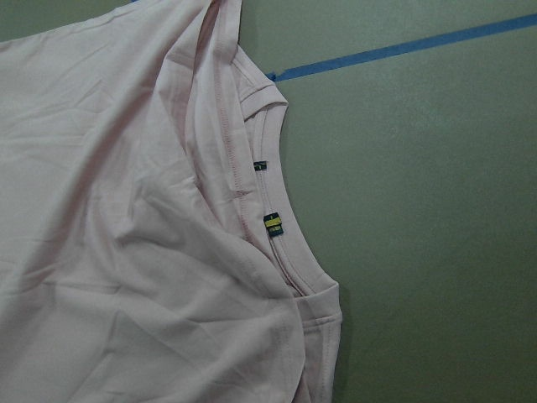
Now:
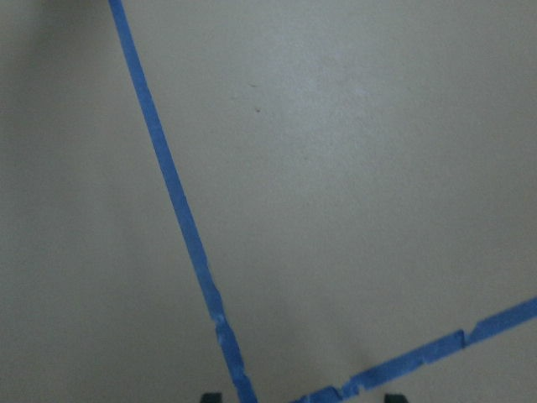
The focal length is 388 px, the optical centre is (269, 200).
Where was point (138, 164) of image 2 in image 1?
out of view
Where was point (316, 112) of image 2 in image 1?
out of view
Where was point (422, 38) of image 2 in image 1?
out of view
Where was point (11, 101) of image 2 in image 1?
out of view
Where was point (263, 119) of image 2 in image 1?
out of view
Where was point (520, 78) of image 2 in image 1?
out of view
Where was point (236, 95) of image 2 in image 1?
out of view
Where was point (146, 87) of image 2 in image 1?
out of view
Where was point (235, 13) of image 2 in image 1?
out of view
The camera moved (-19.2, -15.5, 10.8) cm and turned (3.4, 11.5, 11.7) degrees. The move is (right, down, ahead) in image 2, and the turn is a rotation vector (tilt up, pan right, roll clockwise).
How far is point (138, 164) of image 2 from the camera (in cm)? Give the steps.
Same point in image 1: out of view, so can't triangulate
Depth: about 27.4 cm
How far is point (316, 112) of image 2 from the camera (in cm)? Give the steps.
Same point in image 1: out of view, so can't triangulate
Depth: about 27.6 cm
